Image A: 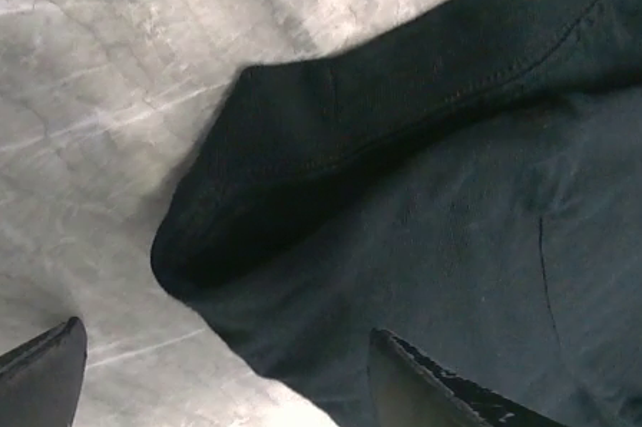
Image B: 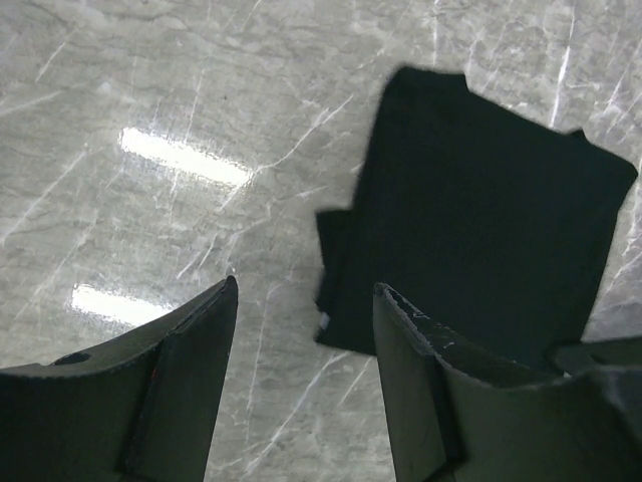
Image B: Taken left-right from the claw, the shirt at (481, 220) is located 140 mm right.
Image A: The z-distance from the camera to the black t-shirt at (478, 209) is 170 mm.
